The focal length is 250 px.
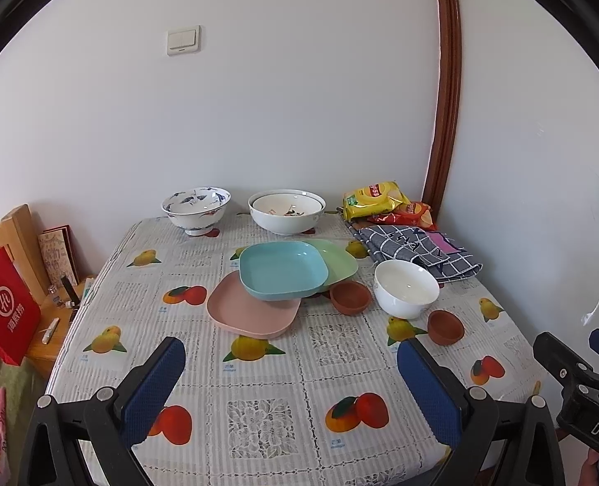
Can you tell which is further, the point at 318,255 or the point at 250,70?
the point at 250,70

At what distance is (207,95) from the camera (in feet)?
1.888

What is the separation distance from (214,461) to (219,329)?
0.672 ft

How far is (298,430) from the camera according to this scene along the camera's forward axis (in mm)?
236

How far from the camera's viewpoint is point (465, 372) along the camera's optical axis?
302mm

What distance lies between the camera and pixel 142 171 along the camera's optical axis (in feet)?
2.054

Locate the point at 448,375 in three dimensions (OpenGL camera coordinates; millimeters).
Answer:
(56, -47, -73)

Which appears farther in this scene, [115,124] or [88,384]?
[115,124]

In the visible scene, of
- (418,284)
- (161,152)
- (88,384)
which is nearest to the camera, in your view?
(88,384)

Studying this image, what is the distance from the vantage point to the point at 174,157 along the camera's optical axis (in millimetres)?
635

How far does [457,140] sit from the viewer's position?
0.683 m

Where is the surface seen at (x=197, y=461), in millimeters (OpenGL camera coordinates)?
(-112, -237, -184)

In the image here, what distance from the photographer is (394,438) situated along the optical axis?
22.5 cm

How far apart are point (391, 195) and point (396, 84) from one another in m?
0.374

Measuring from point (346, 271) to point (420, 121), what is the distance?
60.2 cm

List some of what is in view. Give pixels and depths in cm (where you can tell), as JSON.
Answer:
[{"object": "green plate", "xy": [338, 261], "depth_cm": 52.6}, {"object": "pink plate", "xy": [251, 310], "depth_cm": 39.7}, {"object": "large white bowl", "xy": [286, 215]}]

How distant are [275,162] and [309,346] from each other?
0.531 meters

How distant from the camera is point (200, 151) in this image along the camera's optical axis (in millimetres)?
645
